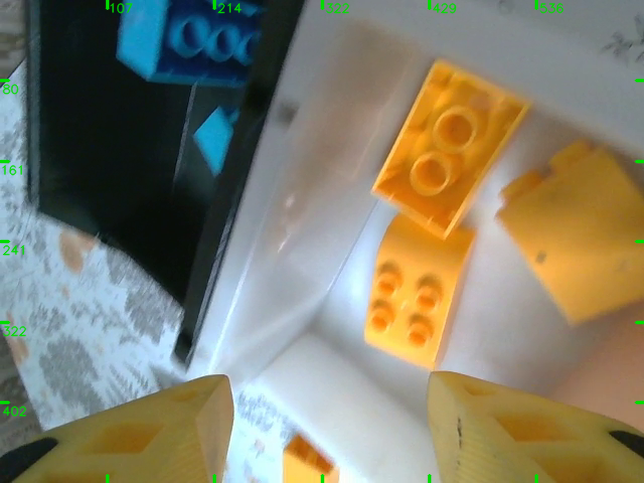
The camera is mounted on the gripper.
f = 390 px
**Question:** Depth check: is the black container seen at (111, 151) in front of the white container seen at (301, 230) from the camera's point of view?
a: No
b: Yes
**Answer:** a

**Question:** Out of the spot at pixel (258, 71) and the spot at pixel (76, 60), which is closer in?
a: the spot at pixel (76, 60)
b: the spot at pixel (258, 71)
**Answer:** b

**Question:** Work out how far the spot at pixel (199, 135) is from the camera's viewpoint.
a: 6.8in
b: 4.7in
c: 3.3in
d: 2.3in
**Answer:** a

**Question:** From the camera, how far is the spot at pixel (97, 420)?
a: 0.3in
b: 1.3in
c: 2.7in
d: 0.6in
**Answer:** c

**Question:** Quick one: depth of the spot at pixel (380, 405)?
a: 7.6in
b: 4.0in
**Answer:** a

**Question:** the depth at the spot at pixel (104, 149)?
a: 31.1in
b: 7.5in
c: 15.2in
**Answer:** b

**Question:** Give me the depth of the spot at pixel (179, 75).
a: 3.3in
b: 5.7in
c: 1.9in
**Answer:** b

